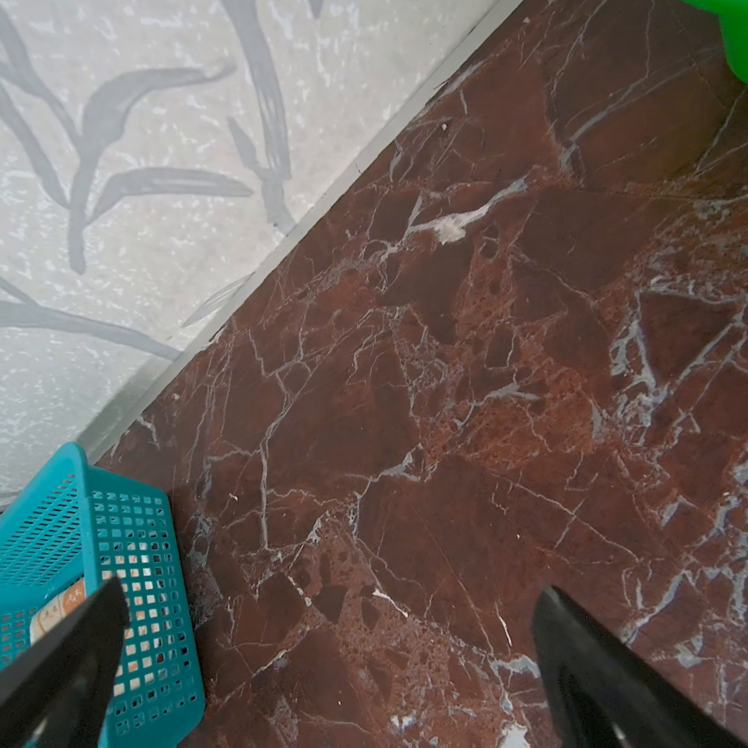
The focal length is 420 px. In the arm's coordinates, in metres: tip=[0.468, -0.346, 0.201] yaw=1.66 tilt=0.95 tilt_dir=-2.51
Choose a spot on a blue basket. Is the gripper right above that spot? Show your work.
Blue basket: pixel (86, 523)
Where the gripper would land: (517, 553)
Gap right in the picture ≈ -0.290 m
Gap up in the picture ≈ 0.016 m
Picture right, in the arm's axes = (cos(yaw), sin(yaw)) = (cos(1.66), sin(1.66)) = (-0.089, 0.996)
Picture up, in the arm's axes = (-sin(yaw), cos(yaw)) = (-0.996, -0.089)
Move = gap right × picture right + gap up × picture up = -0.290 × (-0.089, 0.996) + 0.016 × (-0.996, -0.089) = (0.010, -0.290) m
New position = tip + move = (0.468, -0.346) + (0.010, -0.290) = (0.478, -0.636) m
Distance to move = √(0.010² + (-0.290)²) = 0.290 m
Lined up (within 0.02 m)? 0.290 ≥ 0.02, so no
